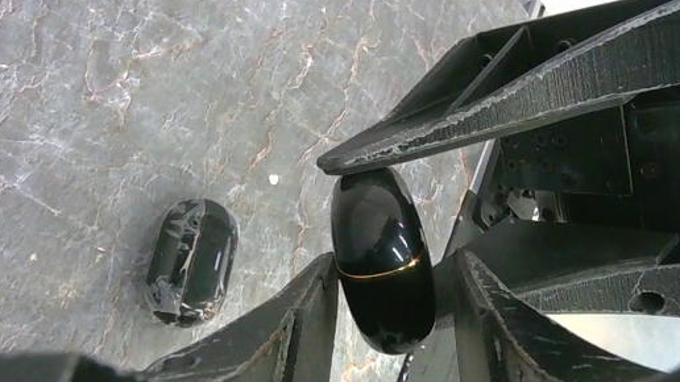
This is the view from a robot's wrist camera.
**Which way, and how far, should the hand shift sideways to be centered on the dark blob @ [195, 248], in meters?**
left: 0.099

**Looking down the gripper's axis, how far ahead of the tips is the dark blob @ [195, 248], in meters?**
0.063

